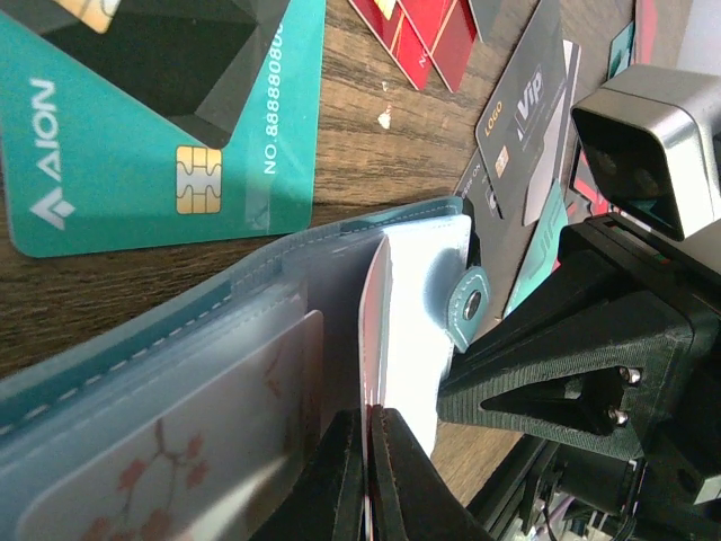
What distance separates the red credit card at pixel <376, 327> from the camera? Estimated at 107 millimetres.
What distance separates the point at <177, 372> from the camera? Estimated at 67 millimetres.
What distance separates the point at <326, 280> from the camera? Estimated at 97 millimetres.
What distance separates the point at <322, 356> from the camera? Estimated at 99 millimetres.
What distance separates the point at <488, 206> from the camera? Estimated at 177 millimetres.
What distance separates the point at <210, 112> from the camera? Estimated at 72 millimetres.
